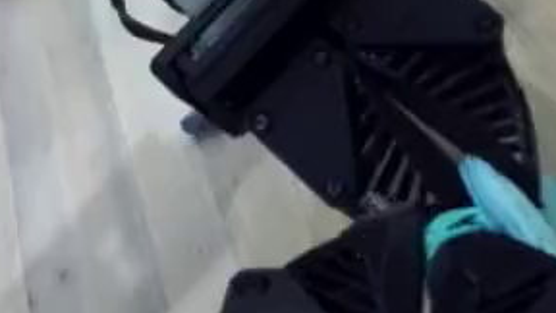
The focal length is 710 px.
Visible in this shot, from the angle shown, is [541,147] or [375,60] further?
[541,147]

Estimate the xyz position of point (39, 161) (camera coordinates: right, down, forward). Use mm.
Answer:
(-150, 4, 496)

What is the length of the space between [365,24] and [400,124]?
1.42 inches

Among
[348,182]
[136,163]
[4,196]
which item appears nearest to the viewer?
[348,182]

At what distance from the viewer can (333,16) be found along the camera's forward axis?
244 mm

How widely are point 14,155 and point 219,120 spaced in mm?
300

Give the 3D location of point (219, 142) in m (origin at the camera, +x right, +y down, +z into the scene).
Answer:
(-0.032, -0.008, 0.415)

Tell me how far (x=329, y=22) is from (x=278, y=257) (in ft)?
0.50

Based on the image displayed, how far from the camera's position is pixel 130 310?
1.328ft

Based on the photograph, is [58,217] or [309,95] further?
[58,217]

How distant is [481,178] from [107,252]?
267mm

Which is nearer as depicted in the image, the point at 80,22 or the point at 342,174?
the point at 342,174

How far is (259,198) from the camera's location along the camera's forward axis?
38.3cm

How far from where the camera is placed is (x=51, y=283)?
0.45m

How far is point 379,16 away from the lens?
0.24 meters

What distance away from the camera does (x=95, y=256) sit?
0.43m

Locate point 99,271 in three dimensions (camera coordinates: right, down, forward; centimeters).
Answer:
(-9.9, 6.6, 42.9)

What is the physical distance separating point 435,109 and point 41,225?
0.31 metres

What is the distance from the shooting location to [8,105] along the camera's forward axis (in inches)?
21.11

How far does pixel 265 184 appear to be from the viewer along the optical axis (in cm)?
38.5

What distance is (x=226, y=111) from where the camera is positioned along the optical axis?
0.25 m

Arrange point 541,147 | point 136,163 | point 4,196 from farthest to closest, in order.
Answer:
point 4,196, point 136,163, point 541,147

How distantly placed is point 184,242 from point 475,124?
8.41 inches
